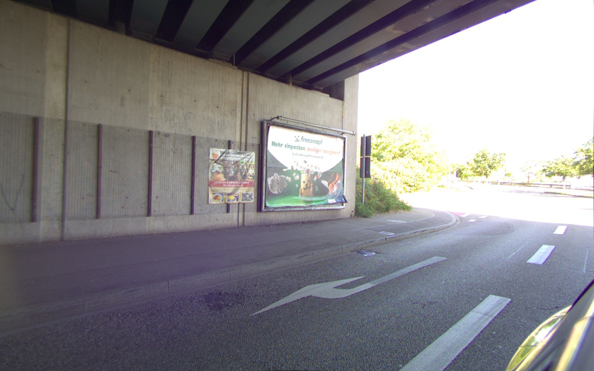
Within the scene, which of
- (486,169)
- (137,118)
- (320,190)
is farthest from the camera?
(486,169)

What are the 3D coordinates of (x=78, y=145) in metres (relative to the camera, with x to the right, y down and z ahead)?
(-4.54, -0.75, 6.49)

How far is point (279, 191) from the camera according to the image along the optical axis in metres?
9.79

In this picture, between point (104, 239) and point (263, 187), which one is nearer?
point (104, 239)

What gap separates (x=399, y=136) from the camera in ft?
199

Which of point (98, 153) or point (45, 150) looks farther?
point (98, 153)

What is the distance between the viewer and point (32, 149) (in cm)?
600

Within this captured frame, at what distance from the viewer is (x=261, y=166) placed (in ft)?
31.0

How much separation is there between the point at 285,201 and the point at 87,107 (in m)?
5.80

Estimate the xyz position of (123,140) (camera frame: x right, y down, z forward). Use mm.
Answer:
(-3880, -916, 7033)

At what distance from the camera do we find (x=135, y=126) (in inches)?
283

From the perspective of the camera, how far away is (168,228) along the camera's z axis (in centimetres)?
769

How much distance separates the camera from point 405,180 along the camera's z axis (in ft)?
159

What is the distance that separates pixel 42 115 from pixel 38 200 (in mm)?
1630

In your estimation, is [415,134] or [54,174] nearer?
[54,174]

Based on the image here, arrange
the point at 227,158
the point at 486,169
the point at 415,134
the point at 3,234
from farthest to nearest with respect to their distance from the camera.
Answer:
the point at 415,134
the point at 486,169
the point at 227,158
the point at 3,234

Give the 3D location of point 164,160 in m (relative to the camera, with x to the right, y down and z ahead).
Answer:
(-3.19, -0.52, 7.63)

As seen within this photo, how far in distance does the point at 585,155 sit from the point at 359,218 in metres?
54.8

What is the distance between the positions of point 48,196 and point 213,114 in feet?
13.5

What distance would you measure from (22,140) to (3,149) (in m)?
0.31

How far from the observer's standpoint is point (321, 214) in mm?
11186

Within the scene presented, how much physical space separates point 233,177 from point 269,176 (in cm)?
119

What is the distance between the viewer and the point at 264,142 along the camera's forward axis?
9.39 m
